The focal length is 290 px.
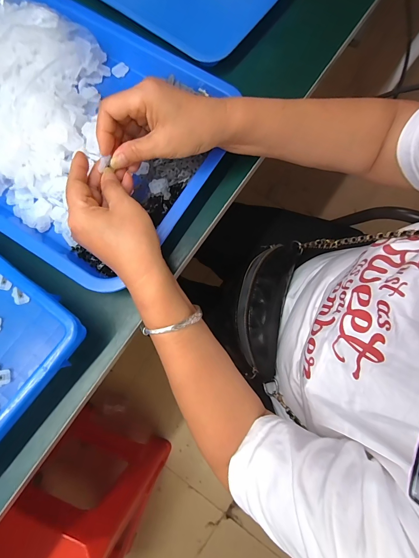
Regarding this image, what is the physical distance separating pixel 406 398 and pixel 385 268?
0.128 metres

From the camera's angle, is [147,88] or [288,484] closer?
[288,484]

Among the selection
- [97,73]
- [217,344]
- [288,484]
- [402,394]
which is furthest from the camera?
[97,73]

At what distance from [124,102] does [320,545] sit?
38.1cm

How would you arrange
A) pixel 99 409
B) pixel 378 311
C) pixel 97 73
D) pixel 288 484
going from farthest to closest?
pixel 99 409
pixel 97 73
pixel 378 311
pixel 288 484

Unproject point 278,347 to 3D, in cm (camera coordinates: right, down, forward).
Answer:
(10.9, 10.7, 45.8)

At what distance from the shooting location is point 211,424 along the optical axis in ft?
0.935

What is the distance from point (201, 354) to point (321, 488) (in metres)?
0.142

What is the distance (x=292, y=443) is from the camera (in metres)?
0.253

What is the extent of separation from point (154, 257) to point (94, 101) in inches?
10.28

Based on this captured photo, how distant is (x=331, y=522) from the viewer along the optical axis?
198mm

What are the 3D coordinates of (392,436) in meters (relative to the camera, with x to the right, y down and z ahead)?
(0.133, 0.114, 0.211)

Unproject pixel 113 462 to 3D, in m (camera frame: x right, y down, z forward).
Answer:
(-0.315, 0.602, 0.954)

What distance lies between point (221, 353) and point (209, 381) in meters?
0.040

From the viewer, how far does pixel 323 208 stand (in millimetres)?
1142

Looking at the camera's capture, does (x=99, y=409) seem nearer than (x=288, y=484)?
No

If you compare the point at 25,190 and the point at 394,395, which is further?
the point at 25,190

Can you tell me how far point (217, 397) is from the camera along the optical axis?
0.287 meters

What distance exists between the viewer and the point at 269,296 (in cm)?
46.0

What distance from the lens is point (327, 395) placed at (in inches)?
11.17

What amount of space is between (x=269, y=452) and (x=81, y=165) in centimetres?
32.3

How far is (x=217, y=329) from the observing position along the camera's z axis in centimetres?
50.3

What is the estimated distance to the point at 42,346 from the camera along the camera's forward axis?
0.339 m
